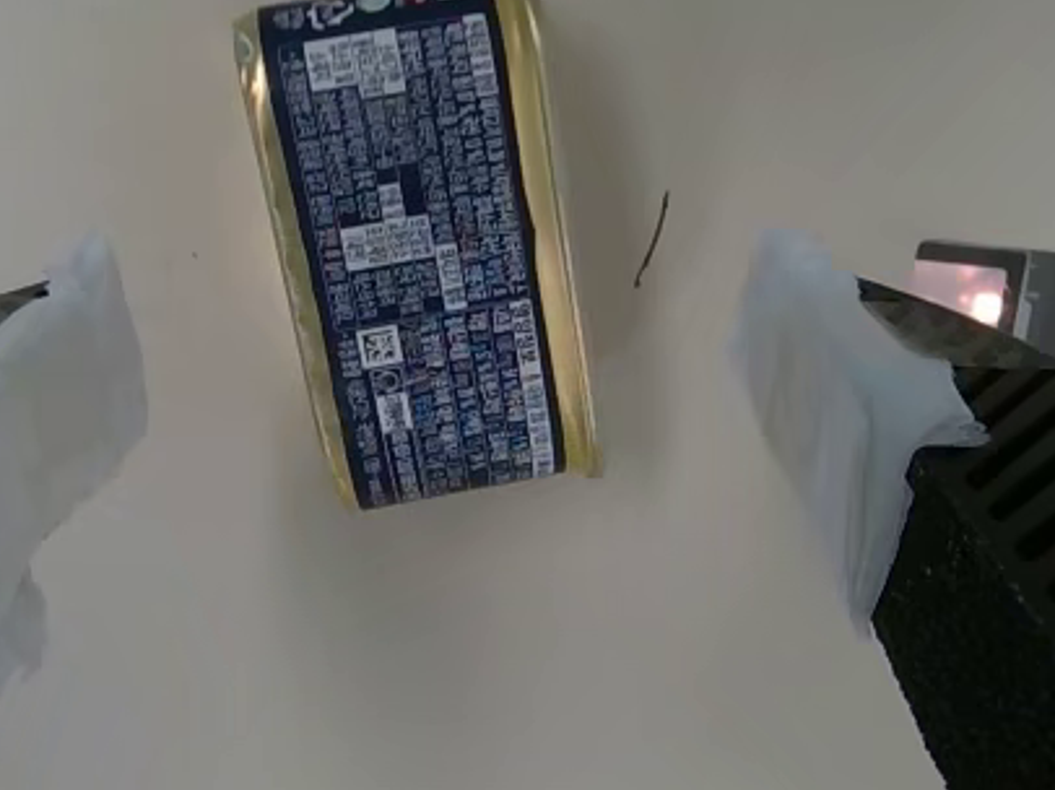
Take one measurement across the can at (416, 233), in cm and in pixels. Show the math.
True size ≈ 5.1 cm
Endpoints: (278, 254), (563, 211)
Apparent size = √((563 − 278)² + (254 − 211)²) = 288 px
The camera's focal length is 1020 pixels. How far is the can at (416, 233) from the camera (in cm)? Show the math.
Distance = focal length × true size ÷ apparent size = 1020 × 5.1 ÷ 288 = 18.1 cm
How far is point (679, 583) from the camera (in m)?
0.264
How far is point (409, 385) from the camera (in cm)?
18.5
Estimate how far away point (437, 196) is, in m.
0.178
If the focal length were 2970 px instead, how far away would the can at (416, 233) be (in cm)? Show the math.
Distance = focal length × true size ÷ apparent size = 2970 × 5.1 ÷ 288 = 52.6 cm
